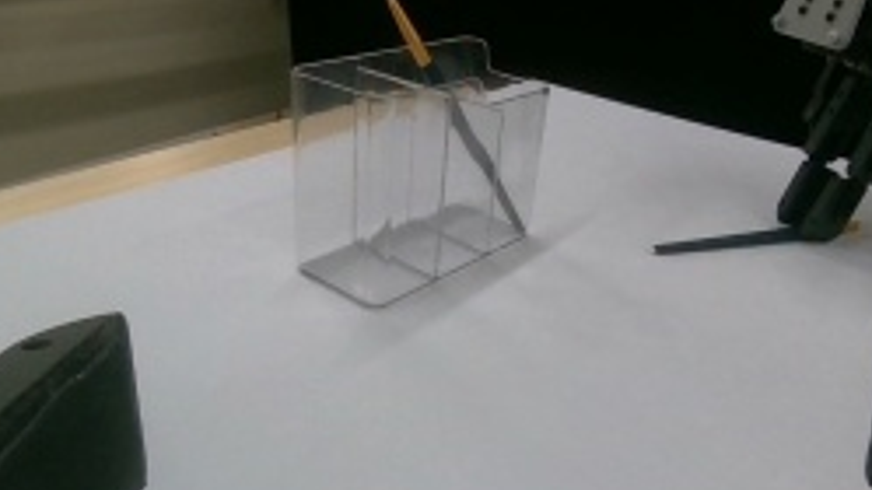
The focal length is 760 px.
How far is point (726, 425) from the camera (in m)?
0.296
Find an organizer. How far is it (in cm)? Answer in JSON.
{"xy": [414, 148], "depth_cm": 32.8}
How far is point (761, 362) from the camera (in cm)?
33.6
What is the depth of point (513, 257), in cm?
41.0
